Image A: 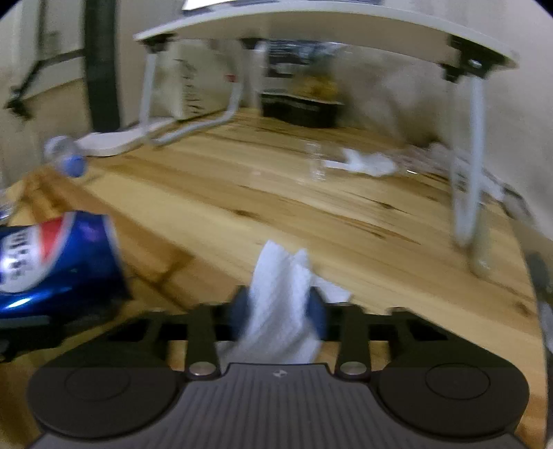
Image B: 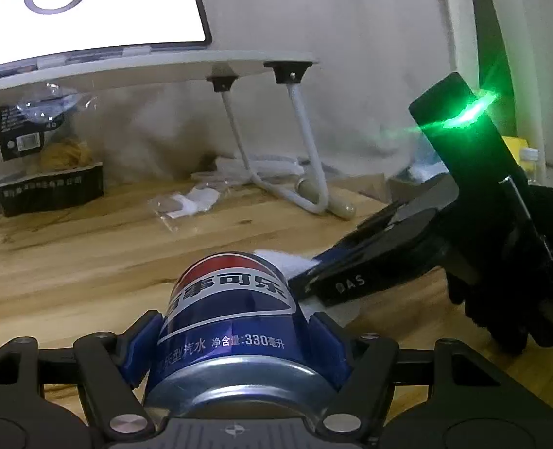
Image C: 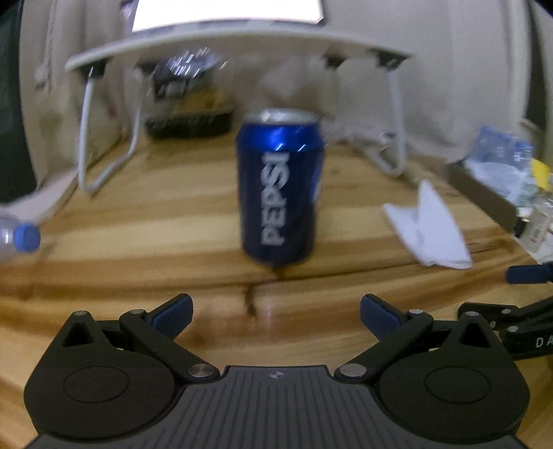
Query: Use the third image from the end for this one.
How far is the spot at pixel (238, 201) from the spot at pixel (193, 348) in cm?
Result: 22.5 cm
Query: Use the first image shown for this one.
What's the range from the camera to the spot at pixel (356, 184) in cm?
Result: 32.2 cm
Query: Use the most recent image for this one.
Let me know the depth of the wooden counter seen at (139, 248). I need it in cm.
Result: 22.2 cm
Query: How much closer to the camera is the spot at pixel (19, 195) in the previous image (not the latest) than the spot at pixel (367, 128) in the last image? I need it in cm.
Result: 12.2 cm
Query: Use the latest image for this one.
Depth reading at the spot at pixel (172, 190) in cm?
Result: 33.3 cm
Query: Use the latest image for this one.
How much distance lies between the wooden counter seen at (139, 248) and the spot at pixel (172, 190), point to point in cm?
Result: 13.5 cm
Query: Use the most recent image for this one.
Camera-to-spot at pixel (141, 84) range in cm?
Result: 52.0 cm
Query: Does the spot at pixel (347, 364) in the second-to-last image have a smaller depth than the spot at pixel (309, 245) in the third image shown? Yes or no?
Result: yes
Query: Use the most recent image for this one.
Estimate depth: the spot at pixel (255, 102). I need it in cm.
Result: 61.4 cm
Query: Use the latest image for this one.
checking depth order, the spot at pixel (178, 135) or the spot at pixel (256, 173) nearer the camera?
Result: the spot at pixel (256, 173)
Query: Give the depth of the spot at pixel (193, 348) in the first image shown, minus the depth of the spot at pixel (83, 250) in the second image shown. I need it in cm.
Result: -32.6 cm
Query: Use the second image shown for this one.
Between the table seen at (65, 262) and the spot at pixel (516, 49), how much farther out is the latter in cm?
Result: 69.7 cm
